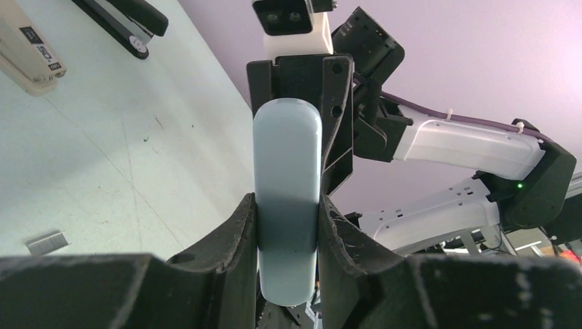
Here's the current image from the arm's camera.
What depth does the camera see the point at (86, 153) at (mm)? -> 305 millimeters from the camera.
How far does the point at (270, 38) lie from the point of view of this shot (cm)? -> Estimated at 24.2 centimeters.
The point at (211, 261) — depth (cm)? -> It's roughly 7.0 centimeters from the lens.
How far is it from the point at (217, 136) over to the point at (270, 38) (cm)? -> It's about 32.5 centimeters.
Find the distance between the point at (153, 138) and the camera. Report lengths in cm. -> The depth is 40.0 centimeters.
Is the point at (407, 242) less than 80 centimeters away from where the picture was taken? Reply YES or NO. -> YES.
